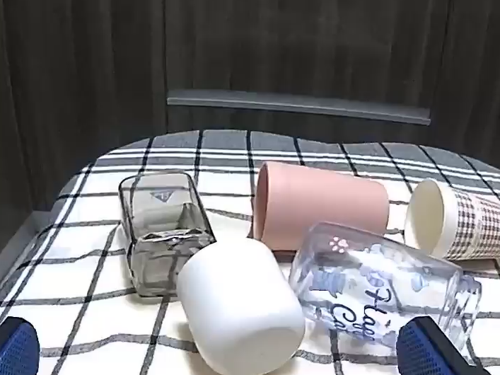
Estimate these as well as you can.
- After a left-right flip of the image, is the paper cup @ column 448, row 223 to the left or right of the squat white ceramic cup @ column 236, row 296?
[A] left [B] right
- A
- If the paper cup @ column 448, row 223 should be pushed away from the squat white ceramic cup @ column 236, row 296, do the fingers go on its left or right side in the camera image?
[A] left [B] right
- A
